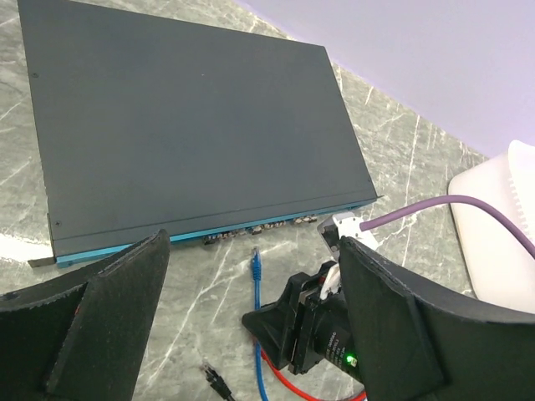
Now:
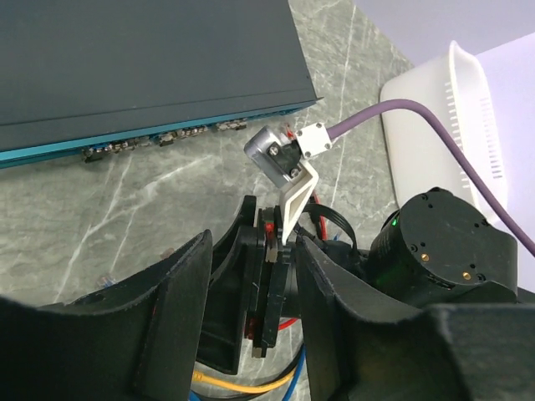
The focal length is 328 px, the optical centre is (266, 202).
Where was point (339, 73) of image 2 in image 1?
[404, 172]
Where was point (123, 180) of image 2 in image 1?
[226, 258]
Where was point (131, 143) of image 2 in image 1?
[233, 232]
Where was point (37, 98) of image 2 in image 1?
[184, 207]
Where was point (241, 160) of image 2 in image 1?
[312, 246]
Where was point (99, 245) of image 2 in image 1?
[207, 302]
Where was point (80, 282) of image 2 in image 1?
[193, 327]
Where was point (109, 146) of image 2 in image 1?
[220, 235]
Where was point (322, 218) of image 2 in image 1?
hidden
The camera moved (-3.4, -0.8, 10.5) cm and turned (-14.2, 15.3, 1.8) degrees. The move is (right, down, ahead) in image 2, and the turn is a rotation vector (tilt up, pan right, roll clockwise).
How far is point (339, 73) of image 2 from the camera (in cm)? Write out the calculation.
Same point in image 1: (404, 172)
Lens distortion: small
With the camera's turn undone = (404, 172) rotated by (14.2, -15.3, -1.8) degrees = (311, 88)
Parallax in x = 311 − 339 = -28 px
Pixels from centre = 311 − 266 = 45 px
Depth = (focal length × move right − pixels from centre × move ahead) / parallax = (328 × (-3.4) − 45 × 10.5) / (-28) = (-1115.2 − 472.5) / (-28) = -1587.7 / (-28) = 56.7 cm
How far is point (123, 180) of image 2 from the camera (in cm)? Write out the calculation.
Same point in image 1: (226, 258)
Lens distortion: small
With the camera's turn undone = (226, 258) rotated by (14.2, -15.3, -1.8) degrees = (133, 179)
Parallax in x = 133 − 123 = 10 px
Pixels from centre = 133 − 266 = -133 px
Depth = (focal length × move right − pixels from centre × move ahead) / parallax = (328 × (-3.4) − (-133) × 10.5) / 10 = (-1115.2 − (-1396.5)) / 10 = 281.3 / 10 = 28.1 cm
